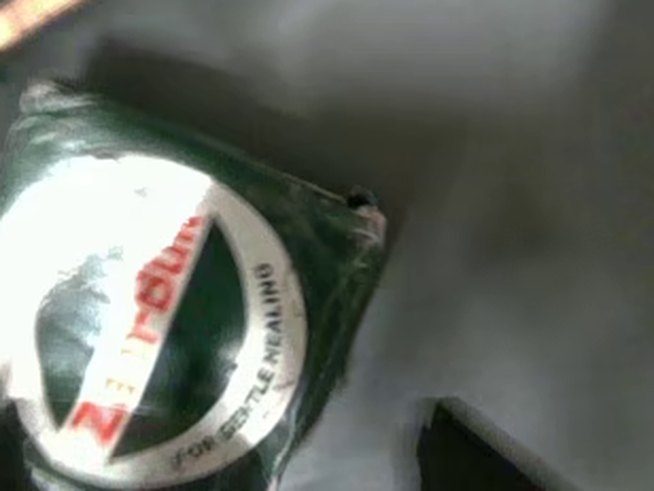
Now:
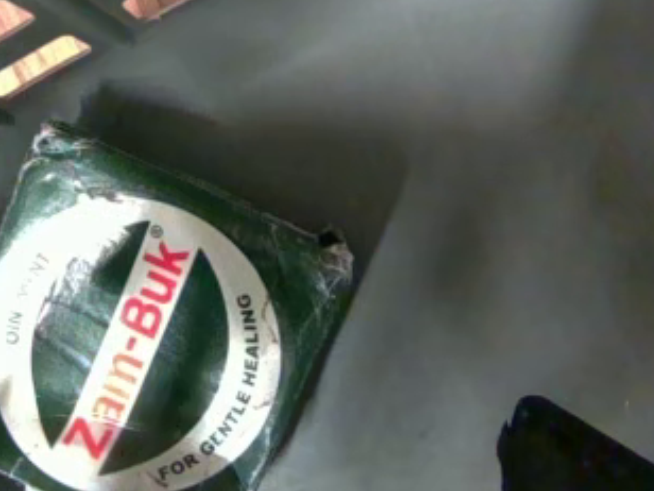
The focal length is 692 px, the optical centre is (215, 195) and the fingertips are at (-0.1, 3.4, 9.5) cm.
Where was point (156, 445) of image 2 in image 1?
[170, 427]
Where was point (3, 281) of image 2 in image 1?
out of view
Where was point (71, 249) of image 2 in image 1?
[71, 217]
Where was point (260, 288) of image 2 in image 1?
[282, 256]
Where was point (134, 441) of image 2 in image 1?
[147, 423]
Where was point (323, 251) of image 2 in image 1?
[352, 214]
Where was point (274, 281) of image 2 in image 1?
[298, 249]
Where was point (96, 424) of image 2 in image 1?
[106, 406]
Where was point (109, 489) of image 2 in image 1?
[121, 474]
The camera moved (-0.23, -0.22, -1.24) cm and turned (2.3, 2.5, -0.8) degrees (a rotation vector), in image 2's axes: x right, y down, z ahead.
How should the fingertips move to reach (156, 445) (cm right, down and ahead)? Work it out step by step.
Match in image 1: (170, 427)
Lens distortion: small
With the camera's turn undone = (170, 427) rotated by (-2.3, -2.5, 0.8) degrees = (135, 458)
Shift in x = 135 - 156 = -21 px
Pixels from centre = 135 - 215 = -80 px
Depth = (focal length * move right - pixels from centre * move ahead) / shift = (692 * (-0.23) - (-80) * (-1.24)) / (-21) = (-159.16 - 99.2) / (-21) = -258.36 / (-21) = 12.3 cm
Right of the camera = (x - centre x) * depth / focal length = (156 - 215) * 12.3 / 692 = -1.0 cm
Down from the camera = (y - centre y) * depth / focal length = (445 - 195) * 12.3 / 692 = 4.4 cm
Offset = (right, down, depth) - fingertips = (-1.0, 4.4, 12.3) - (-0.1, 3.4, 9.5) = (-0.9, 1.0, 2.8) cm
Between the fingers? no
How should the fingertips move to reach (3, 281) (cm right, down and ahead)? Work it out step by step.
Match in image 1: out of view, so can't triangulate
Estimated depth: about 13.4 cm
Right of the camera = (x - centre x) * depth / focal length = (3 - 215) * 13.4 / 692 = -4.1 cm
Down from the camera = (y - centre y) * depth / focal length = (281 - 195) * 13.4 / 692 = 1.7 cm
Offset = (right, down, depth) - fingertips = (-4.1, 1.7, 13.4) - (-0.1, 3.4, 9.5) = (-4.0, -1.7, 3.9) cm
Between the fingers? no
